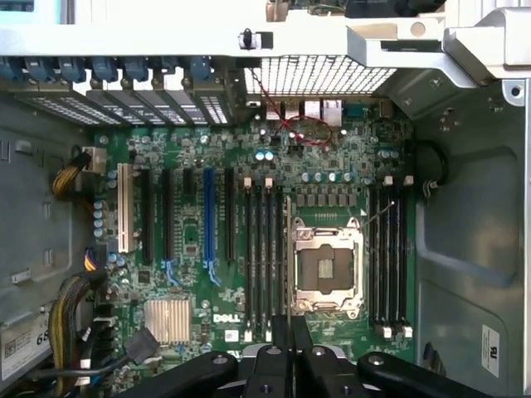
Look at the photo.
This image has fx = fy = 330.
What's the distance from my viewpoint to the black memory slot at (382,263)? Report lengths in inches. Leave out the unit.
13.0
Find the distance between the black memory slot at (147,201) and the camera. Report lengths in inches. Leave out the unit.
12.8
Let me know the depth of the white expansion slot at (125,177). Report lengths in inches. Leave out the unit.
12.3
